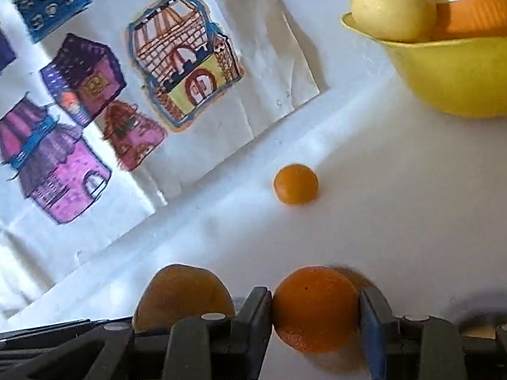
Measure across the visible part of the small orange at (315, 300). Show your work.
Physical span ~ 2.9 cm
Edges: (315, 266), (315, 352)
Span in the image = 352 - 266 = 86 px
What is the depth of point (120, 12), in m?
0.30
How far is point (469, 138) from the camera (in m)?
0.33
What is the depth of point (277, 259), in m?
0.33
